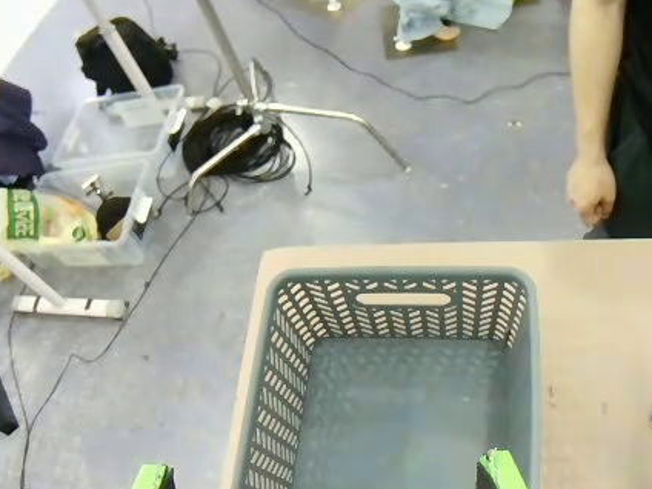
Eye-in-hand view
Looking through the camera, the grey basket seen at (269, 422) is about 0.452 metres away.
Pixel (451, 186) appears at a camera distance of 1.709 metres.
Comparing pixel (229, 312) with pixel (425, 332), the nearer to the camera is pixel (425, 332).
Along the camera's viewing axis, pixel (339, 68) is 2.145 metres out.
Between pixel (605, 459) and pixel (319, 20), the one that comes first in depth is pixel (605, 459).
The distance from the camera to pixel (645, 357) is 0.485 metres.
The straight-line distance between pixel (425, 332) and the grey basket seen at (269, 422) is 0.179 metres.
